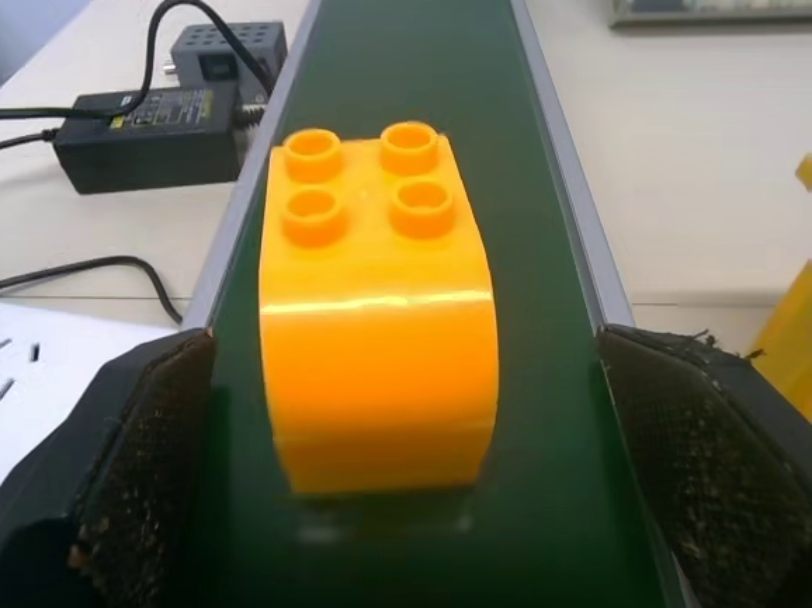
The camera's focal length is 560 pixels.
physical length of the yellow-orange block: 59 mm.
the yellow-orange block physical width: 31 mm.
sensor-to-black power brick distance: 259 mm.
depth reading for the yellow-orange block: 74 mm.
